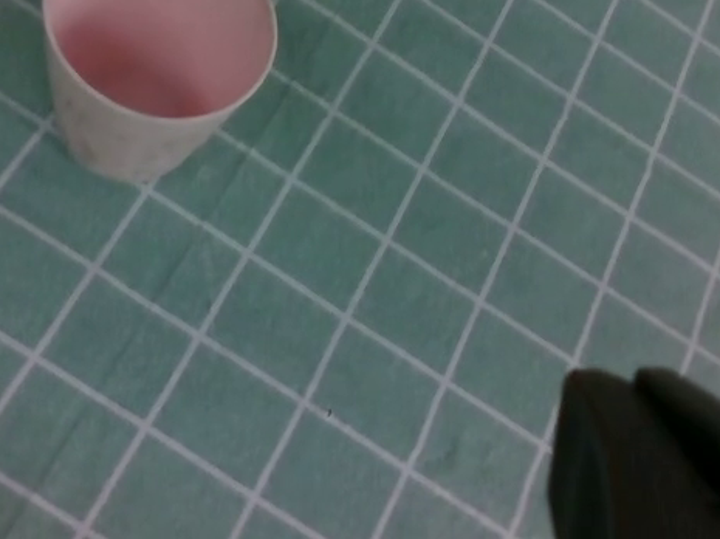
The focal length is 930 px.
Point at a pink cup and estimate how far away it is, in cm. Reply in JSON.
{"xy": [158, 13], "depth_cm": 37.0}
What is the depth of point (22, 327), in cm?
35.4
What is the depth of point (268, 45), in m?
0.326
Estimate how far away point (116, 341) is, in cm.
36.3
